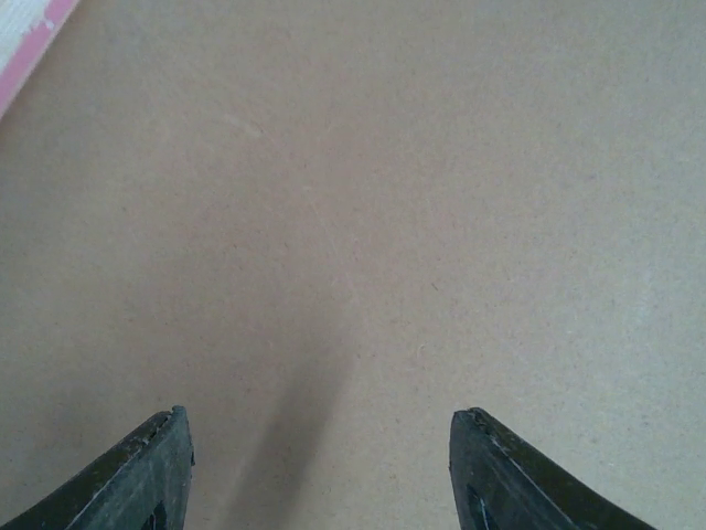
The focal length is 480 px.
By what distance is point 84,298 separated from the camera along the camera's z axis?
135 millimetres

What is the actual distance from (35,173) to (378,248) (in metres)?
0.110

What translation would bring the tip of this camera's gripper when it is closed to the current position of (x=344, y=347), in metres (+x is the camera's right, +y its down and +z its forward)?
(0.004, -0.009, 0.053)

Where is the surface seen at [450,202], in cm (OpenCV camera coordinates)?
(3.2, -2.1, 16.2)

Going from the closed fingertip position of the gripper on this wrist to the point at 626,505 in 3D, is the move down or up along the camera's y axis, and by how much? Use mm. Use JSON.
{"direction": "down", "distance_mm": 38}

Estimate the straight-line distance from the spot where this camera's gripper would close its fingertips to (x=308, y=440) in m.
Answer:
0.049

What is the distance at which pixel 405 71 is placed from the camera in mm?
169

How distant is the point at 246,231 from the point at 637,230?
13.1 cm

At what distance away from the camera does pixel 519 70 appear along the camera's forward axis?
0.576ft

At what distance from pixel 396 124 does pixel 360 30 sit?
0.038 m

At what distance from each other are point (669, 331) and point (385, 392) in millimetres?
95

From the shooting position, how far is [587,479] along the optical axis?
0.494 feet

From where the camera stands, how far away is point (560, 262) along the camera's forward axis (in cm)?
16.3

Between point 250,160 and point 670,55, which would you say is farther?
point 670,55

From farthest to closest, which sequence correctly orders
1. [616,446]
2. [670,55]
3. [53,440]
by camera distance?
[670,55], [616,446], [53,440]

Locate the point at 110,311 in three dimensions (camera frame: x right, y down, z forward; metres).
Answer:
(-0.072, 0.014, 0.135)

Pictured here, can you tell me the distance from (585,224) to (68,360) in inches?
6.65

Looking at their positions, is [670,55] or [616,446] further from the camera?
[670,55]

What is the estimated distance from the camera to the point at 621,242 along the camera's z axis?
0.167 meters

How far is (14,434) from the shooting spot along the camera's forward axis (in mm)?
125

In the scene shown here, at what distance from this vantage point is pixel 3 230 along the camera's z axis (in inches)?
5.30

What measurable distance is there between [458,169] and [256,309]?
3.23 inches

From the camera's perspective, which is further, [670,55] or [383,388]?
[670,55]

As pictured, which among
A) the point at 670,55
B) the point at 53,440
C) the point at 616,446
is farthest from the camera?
the point at 670,55

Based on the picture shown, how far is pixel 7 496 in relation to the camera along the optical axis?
0.405 feet

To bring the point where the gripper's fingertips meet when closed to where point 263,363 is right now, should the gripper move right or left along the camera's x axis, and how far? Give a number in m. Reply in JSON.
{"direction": "left", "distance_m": 0.020}

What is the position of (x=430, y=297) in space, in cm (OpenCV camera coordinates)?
(2.4, 1.0, 15.5)
